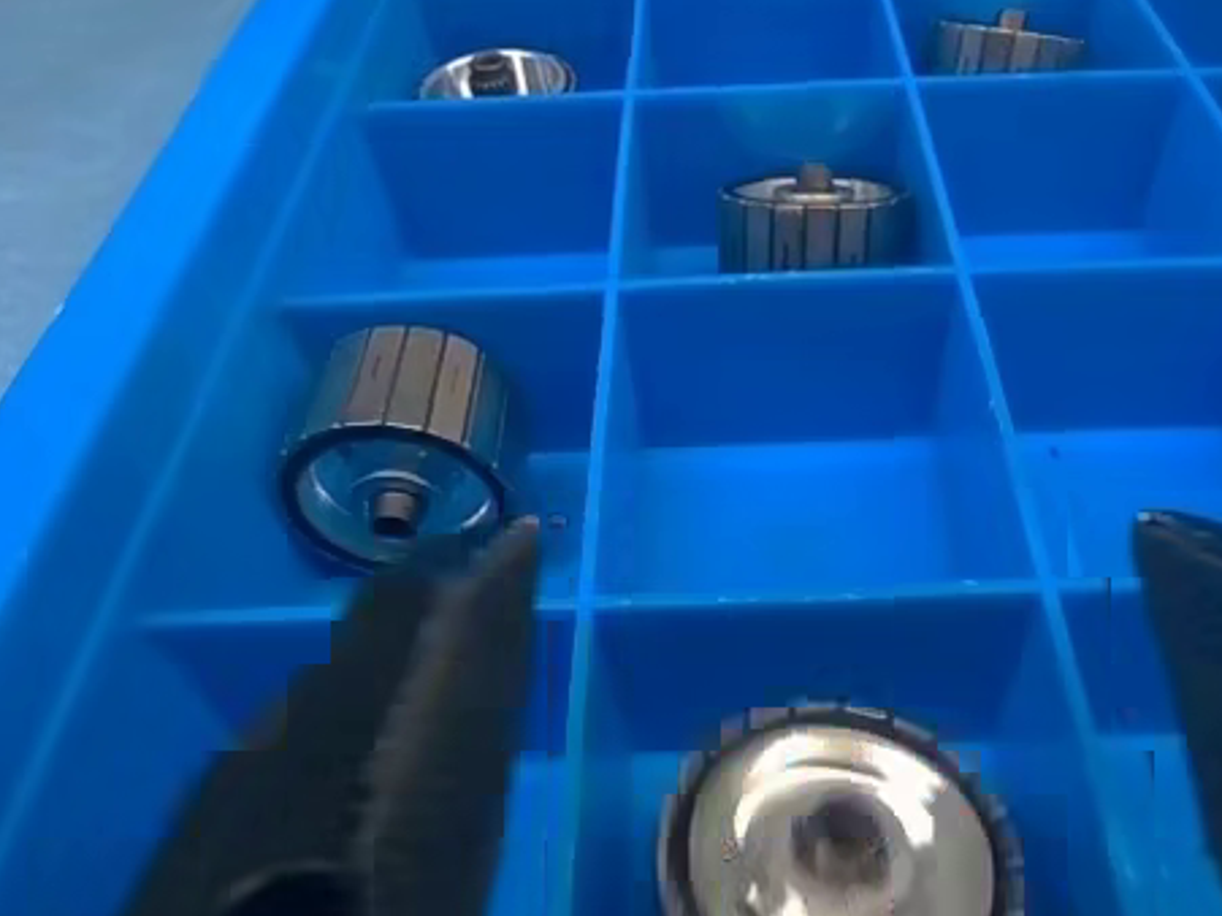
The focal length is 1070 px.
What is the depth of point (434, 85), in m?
0.225
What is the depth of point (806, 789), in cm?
11.9
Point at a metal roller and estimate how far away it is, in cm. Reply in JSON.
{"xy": [838, 868], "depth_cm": 11.4}
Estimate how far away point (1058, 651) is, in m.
0.120
